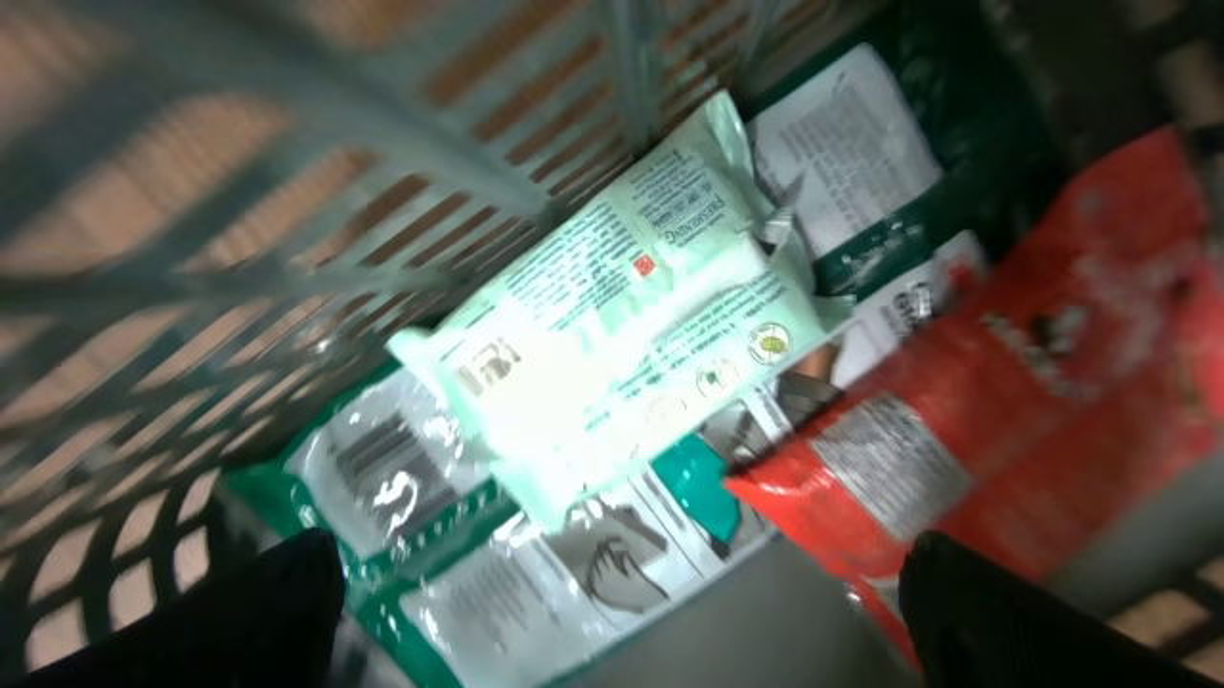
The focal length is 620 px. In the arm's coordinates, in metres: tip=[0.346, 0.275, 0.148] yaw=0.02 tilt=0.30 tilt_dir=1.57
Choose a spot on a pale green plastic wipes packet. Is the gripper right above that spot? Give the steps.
Pale green plastic wipes packet: pixel (643, 316)
Spot straight below the gripper: (611, 402)
Offset right in the image ≈ 0.010 m
Offset up in the image ≈ 0.028 m
Image right, in the arm's axes = (cos(yaw), sin(yaw)) = (cos(0.02), sin(0.02)) = (1.000, 0.020)
Image up, in the arm's axes = (-sin(yaw), cos(yaw)) = (-0.020, 1.000)
Move = offset right × image right + offset up × image up = 0.010 × (1.000, 0.020) + 0.028 × (-0.020, 1.000) = (0.009, 0.028) m
Goal = tip + move = (0.346, 0.275) + (0.009, 0.028) = (0.355, 0.303) m
Distance to move = √(0.009² + 0.028²) = 0.029 m
Lined up (within 0.02 m)? 0.029 ≥ 0.02, so no
